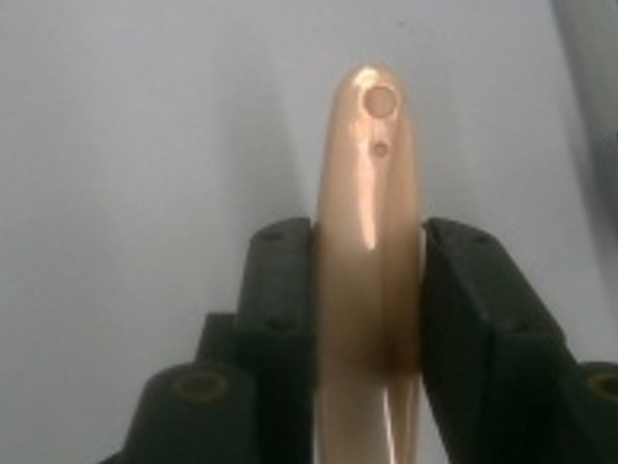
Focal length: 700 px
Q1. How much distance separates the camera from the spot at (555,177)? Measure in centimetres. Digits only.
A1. 15.4

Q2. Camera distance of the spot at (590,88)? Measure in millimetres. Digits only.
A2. 156

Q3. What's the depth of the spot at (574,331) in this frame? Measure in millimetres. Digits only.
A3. 152

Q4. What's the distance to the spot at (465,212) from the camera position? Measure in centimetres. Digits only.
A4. 15.0

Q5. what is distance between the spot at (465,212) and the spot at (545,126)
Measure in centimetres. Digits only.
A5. 2.7

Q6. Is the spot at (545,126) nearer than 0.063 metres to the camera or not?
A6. nope

